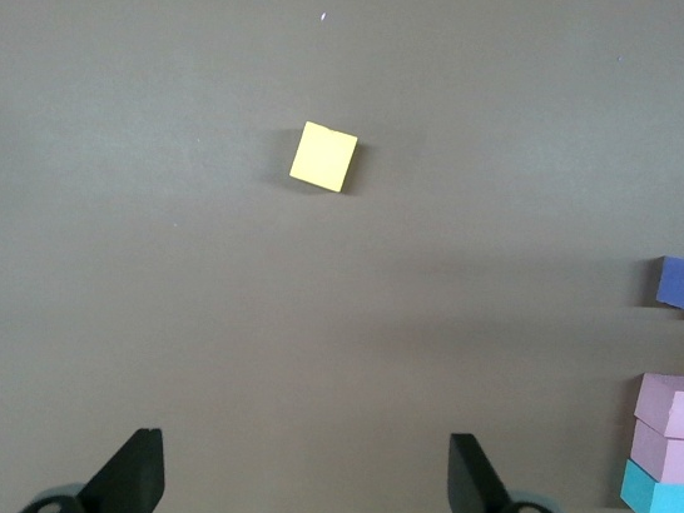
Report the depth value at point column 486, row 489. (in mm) 115
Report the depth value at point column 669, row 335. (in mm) 643
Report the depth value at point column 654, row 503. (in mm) 613
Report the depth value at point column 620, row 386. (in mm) 650
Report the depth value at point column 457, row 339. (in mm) 634
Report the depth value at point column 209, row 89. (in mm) 584
